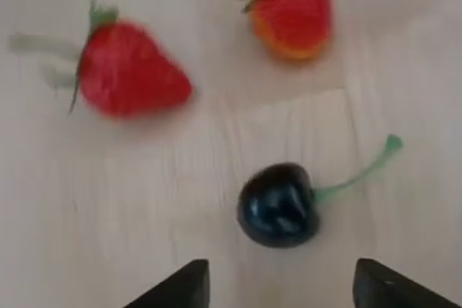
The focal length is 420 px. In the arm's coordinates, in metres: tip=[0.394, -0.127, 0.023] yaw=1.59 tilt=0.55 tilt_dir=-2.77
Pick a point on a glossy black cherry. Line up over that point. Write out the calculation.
Glossy black cherry: pixel (279, 205)
Spot straight below the gripper: (296, 280)
Gap right in the image ≈ -0.004 m
Gap up in the image ≈ 0.023 m
Image right, in the arm's axes = (cos(yaw), sin(yaw)) = (cos(1.59), sin(1.59)) = (-0.019, 1.000)
Image up, in the arm's axes = (-sin(yaw), cos(yaw)) = (-1.000, -0.019)
Move = gap right · image right + gap up · image up = -0.004 · (-0.019, 1.000) + 0.023 · (-1.000, -0.019) = (-0.023, -0.004) m
Target = tip + move = (0.394, -0.127) + (-0.023, -0.004) = (0.371, -0.131) m
Length of the move = √((-0.023)² + (-0.004)²) = 0.023 m
Lined up to begin with (within 0.02 m)? 0.023 ≥ 0.02, so no
